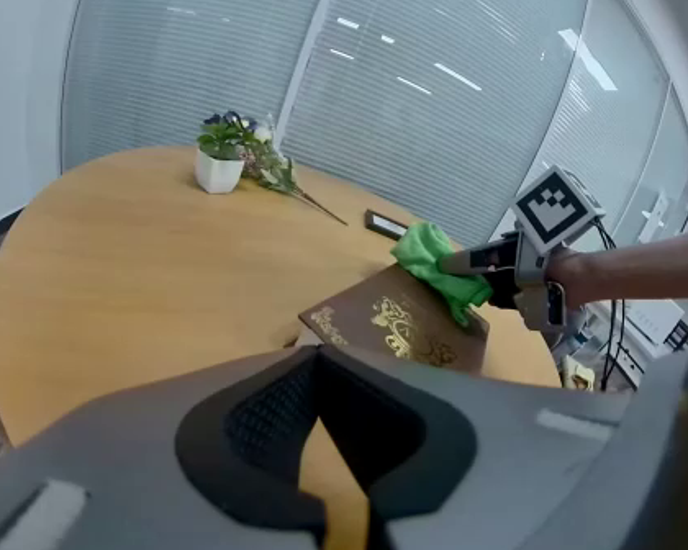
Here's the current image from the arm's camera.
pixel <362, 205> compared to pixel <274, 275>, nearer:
pixel <274, 275>
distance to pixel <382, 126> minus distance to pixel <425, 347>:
57.7 centimeters
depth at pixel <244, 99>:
68.2 centimeters
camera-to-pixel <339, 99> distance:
73.2 centimeters
